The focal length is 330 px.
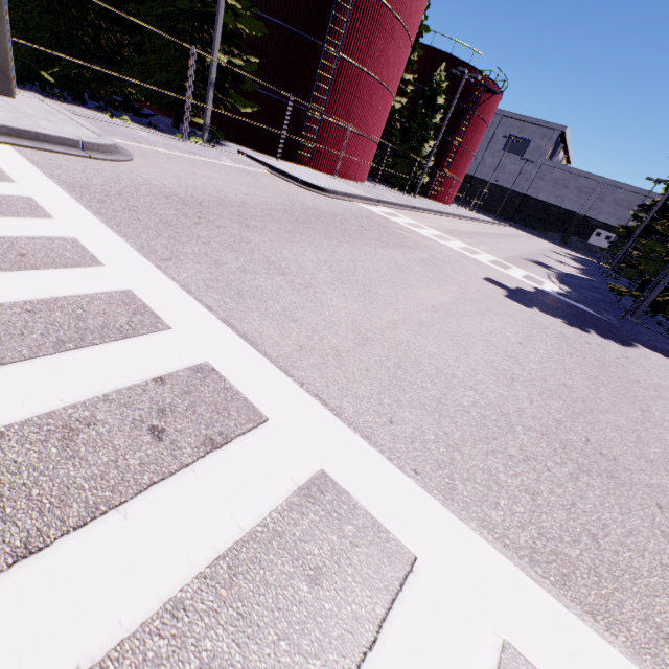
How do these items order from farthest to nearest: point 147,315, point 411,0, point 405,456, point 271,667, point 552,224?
1. point 552,224
2. point 411,0
3. point 147,315
4. point 405,456
5. point 271,667

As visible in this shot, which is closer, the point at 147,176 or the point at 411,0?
the point at 147,176

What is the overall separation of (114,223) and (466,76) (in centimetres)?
3328

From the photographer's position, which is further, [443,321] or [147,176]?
[147,176]

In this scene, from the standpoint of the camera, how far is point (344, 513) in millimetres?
2205

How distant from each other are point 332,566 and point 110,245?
4481 mm

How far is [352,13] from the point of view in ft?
58.9

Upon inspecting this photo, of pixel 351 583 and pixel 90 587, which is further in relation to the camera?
pixel 351 583

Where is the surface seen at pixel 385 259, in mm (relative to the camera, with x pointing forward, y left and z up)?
(8344, -1265, 1864)

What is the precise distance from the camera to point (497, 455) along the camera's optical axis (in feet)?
10.6

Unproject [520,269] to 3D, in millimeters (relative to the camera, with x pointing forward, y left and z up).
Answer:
(14883, -8255, 2907)

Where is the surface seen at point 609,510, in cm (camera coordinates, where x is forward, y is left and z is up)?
(309, -255, -163)

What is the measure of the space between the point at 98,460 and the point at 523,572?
2.83 m

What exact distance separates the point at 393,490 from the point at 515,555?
3.08ft

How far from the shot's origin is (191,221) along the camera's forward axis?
610cm

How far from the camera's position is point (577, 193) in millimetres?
55250

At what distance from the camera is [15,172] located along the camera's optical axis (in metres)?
5.30

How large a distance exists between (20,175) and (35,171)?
0.39 metres

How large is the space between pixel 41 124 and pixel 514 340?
1106 centimetres

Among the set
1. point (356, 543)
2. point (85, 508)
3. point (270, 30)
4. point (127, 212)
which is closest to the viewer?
point (85, 508)

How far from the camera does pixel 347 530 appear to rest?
83.3 inches

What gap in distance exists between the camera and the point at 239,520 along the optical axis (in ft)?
6.42

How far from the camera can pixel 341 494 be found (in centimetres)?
232
